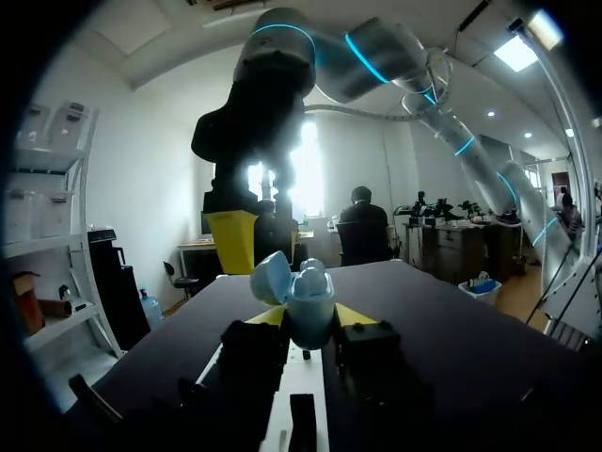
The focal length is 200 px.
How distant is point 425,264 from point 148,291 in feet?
9.712

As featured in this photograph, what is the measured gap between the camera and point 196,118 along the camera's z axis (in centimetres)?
215.5

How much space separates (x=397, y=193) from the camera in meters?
2.779

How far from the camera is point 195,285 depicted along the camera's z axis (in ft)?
5.254

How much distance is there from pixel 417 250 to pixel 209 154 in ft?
7.842

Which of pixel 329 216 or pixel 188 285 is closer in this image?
pixel 188 285

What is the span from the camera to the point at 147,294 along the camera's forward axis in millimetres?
1412

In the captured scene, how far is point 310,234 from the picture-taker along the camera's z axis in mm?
2216

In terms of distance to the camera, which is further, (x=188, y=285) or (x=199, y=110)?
(x=199, y=110)

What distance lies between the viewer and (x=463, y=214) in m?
2.365

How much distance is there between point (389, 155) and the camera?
8.964 ft

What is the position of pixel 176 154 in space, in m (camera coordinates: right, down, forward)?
(-1.762, -0.995, 2.044)

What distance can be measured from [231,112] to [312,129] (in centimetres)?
288.3

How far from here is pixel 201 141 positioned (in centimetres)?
15.2

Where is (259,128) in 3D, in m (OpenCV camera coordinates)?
(-0.042, -0.084, 0.144)

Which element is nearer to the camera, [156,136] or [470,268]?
[470,268]

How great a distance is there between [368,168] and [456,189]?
1.544 metres

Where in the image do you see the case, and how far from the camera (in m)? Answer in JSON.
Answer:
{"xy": [310, 305], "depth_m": 0.083}
